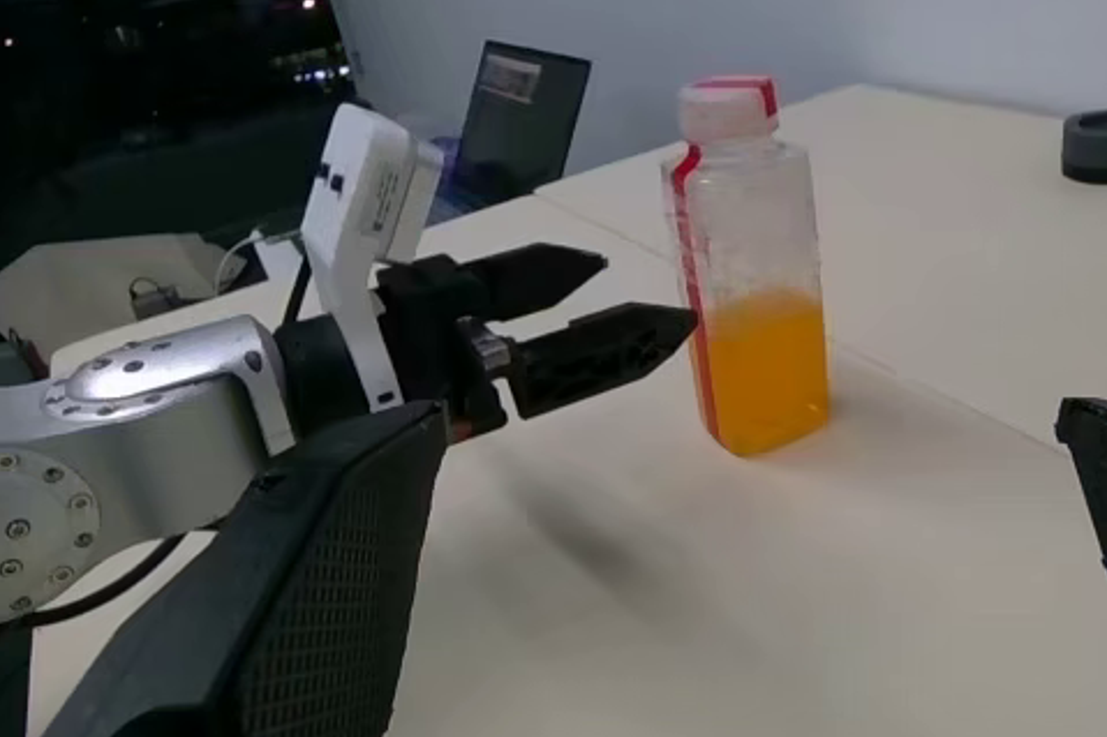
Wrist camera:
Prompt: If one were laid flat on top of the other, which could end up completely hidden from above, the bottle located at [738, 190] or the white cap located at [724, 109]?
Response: The white cap

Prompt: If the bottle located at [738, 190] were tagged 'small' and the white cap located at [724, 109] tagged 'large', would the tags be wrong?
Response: Yes

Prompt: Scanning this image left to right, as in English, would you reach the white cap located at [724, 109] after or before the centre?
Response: After

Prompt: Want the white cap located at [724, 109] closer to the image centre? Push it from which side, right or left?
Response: Right

